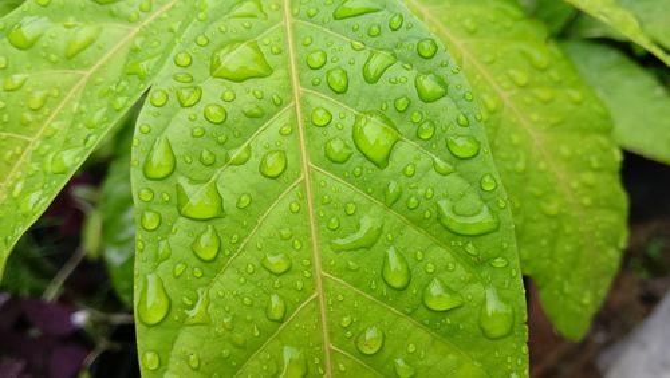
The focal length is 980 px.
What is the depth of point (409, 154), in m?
0.158
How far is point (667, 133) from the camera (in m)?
0.222
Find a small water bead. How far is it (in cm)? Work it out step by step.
Pixel: (466, 217)
Opposite edges: (437, 211), (499, 223)
Span in pixels = sqrt((499 - 437)**2 + (223 - 211)**2) = 63 px
Real span ~ 1.0 cm
Distance = focal length * real span / span in pixels = 980 * 1.0 / 63 = 15.6 cm
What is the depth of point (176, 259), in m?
0.154
